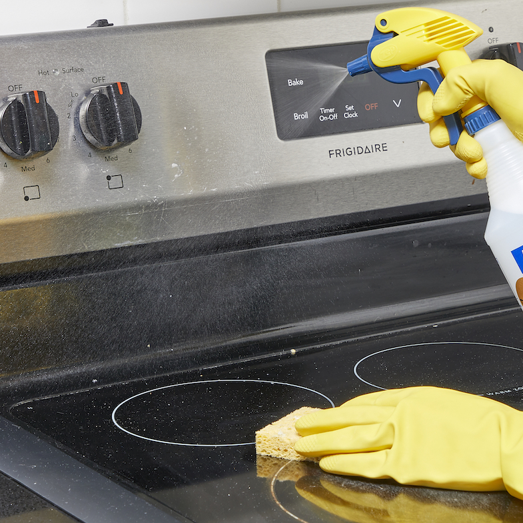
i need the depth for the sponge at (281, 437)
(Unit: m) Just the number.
0.706
